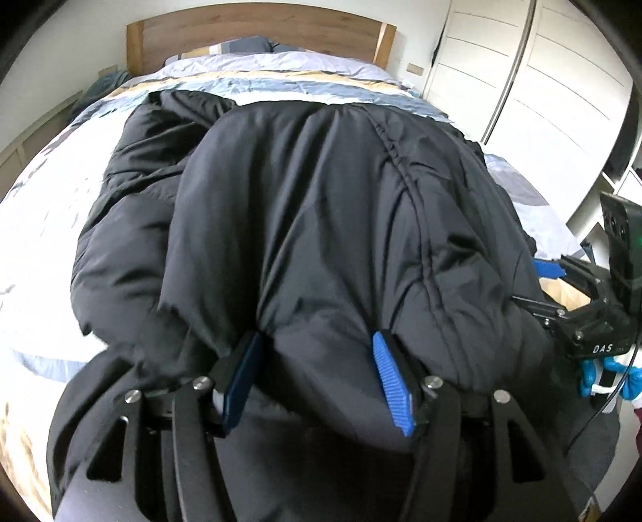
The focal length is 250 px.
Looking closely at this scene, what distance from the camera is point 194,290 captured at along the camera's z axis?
9.7cm

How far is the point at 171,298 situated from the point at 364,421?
0.098m

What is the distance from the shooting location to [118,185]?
0.442 feet

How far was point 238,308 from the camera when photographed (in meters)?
0.105

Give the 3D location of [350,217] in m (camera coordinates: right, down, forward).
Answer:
(0.015, -0.025, 0.117)

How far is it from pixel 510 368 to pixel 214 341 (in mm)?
132

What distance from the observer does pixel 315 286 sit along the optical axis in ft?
0.357

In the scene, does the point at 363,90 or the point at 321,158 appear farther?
the point at 363,90

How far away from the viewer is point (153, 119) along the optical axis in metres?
0.148

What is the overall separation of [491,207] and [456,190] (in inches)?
1.24

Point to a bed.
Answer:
(48, 209)

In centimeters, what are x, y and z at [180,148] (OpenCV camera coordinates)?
(-11.5, -10.1, 16.7)

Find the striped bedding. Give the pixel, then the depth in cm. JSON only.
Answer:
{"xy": [280, 80], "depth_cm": 75.0}

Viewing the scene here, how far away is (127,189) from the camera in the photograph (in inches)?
5.27

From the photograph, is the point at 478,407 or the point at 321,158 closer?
the point at 478,407

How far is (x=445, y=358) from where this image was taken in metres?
0.086

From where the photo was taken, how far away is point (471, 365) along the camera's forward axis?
81 millimetres

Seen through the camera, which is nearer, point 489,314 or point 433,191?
point 489,314

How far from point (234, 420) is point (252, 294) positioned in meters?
0.059
